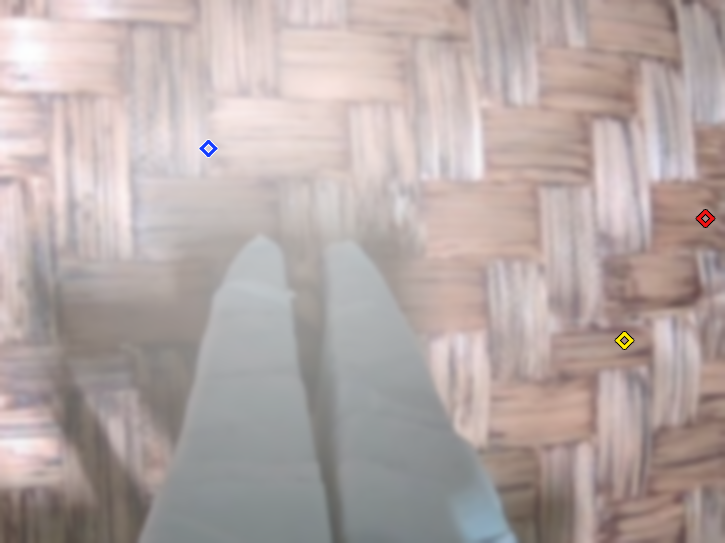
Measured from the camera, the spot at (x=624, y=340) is 7 in away.
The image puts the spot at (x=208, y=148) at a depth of 6 in.
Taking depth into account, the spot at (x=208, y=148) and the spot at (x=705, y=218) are 4 in apart.
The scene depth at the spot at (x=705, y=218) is 7 in.
